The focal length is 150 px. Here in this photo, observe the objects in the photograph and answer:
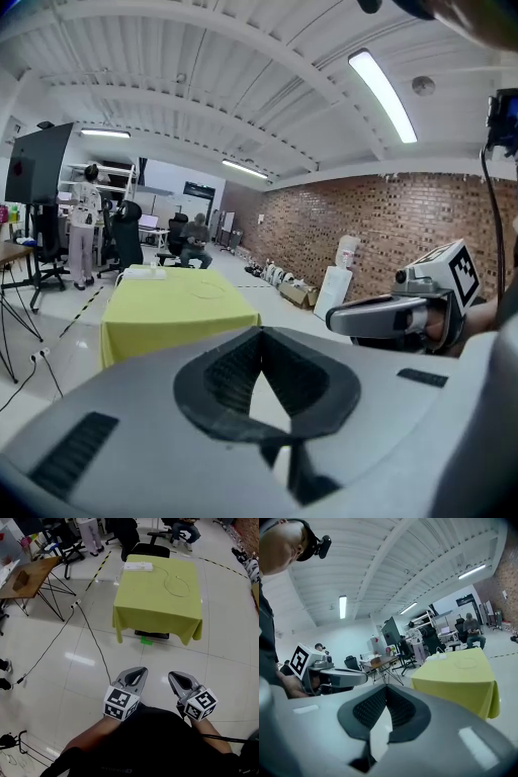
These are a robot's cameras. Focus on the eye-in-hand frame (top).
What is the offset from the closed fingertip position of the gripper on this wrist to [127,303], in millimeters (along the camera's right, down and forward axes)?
(-514, 126, 361)

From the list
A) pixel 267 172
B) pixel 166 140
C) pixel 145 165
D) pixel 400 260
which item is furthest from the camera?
pixel 145 165

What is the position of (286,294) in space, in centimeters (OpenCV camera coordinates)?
(48.6, 65.6, 272.9)

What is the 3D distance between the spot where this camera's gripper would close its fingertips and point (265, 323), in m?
1.97

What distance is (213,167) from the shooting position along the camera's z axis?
3795mm

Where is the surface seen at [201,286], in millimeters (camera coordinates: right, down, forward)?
(-320, 149, 810)

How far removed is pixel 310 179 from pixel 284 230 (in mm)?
1364

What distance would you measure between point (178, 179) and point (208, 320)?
7.56m

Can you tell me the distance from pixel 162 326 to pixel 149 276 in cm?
36.7

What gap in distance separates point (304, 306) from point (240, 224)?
14.740 feet

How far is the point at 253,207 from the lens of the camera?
525.7 cm

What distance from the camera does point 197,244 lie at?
2.58 meters

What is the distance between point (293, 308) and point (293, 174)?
3.29 meters

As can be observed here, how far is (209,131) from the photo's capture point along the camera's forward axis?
8.034ft

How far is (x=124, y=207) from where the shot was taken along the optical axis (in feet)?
3.27

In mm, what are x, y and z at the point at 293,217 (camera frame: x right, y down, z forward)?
(805, -997, 3498)

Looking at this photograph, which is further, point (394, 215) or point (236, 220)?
point (236, 220)

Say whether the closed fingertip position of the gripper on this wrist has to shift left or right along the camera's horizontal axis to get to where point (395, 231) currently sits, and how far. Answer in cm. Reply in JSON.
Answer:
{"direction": "right", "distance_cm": 186.0}

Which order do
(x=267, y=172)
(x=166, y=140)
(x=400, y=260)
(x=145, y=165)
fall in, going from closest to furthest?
(x=400, y=260), (x=166, y=140), (x=267, y=172), (x=145, y=165)

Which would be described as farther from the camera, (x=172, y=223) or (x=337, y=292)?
(x=172, y=223)

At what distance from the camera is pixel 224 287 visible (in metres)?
0.88

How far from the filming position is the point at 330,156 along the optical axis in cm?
254.6

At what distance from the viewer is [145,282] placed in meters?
0.67

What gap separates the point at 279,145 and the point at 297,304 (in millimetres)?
2940

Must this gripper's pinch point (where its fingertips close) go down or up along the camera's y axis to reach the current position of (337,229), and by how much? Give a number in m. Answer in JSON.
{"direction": "up", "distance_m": 0.567}

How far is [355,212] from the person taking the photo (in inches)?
86.69
